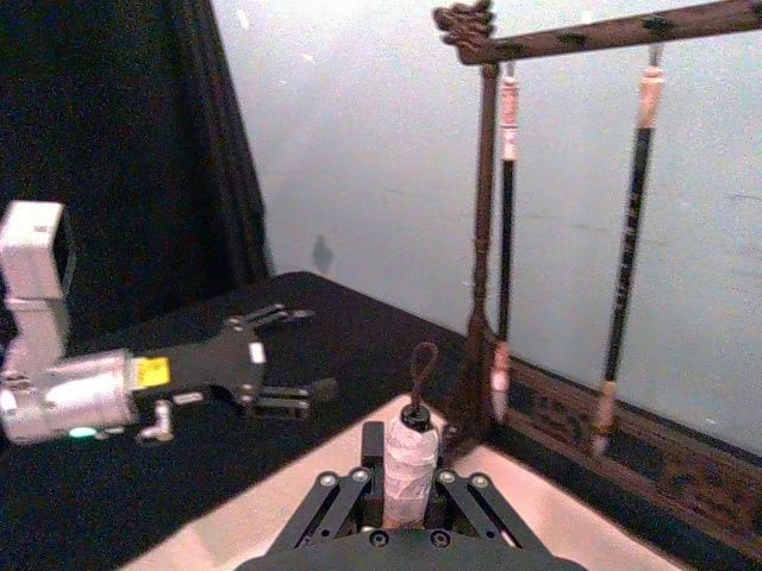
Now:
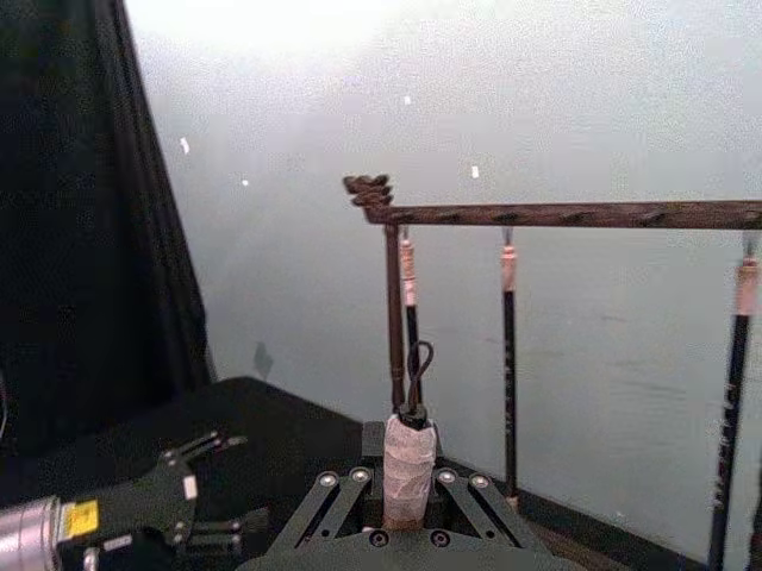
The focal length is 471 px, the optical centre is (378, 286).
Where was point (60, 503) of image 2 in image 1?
[132, 357]
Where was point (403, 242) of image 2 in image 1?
[504, 81]
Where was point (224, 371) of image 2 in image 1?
[282, 265]
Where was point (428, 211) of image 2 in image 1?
[543, 36]
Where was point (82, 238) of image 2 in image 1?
[142, 120]
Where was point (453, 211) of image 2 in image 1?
[578, 31]
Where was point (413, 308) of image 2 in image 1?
[512, 164]
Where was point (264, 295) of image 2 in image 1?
[326, 184]
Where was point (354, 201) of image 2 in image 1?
[445, 40]
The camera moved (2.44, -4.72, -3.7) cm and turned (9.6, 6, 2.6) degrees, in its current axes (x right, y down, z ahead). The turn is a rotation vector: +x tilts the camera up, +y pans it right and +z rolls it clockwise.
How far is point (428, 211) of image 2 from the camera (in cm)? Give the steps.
Match in image 1: (543, 36)
Lens distortion: small
Without the rotation = (543, 36) rotated by (-9.6, -6, -2.6) degrees = (471, 130)
Disparity in y = 130 − 211 = -81 px
Pixels from centre = 130 − 286 = -156 px
Depth = (focal length × move down − pixels from centre × move ahead) ÷ disparity = (471 × (-4.72) − (-156) × (-3.7)) ÷ (-81) = (-2223.12 − 577.2) ÷ (-81) = -2800.32 ÷ (-81) = 34.6 cm
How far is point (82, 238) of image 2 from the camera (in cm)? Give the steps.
Match in image 1: (142, 120)
Lens distortion: small
Without the rotation = (142, 120) rotated by (-9.6, -6, -2.6) degrees = (83, 209)
Disparity in y = 209 − 238 = -29 px
Pixels from centre = 209 − 286 = -77 px
Depth = (focal length × move down − pixels from centre × move ahead) ÷ disparity = (471 × (-4.72) − (-77) × (-3.7)) ÷ (-29) = (-2223.12 − 284.9) ÷ (-29) = -2508.02 ÷ (-29) = 86.5 cm
